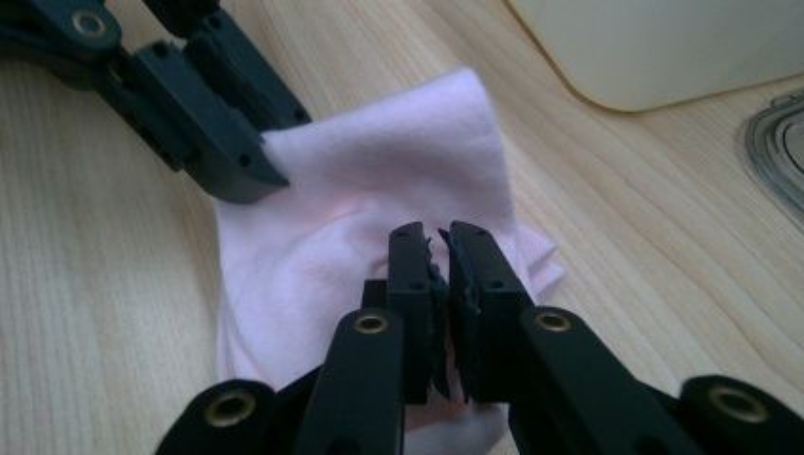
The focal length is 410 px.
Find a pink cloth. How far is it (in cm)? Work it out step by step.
Position in the image: (391, 165)
Opposite edges: (224, 277), (508, 181)
Span in pixels = √((508 − 224)² + (277 − 181)²) = 300 px
Actual span ≈ 6.6 cm
Depth = focal length × actual span / span in pixels = 410 × 6.6 / 300 = 9.0 cm
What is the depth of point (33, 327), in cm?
10.9
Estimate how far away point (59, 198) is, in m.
0.13
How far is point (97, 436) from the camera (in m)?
0.10
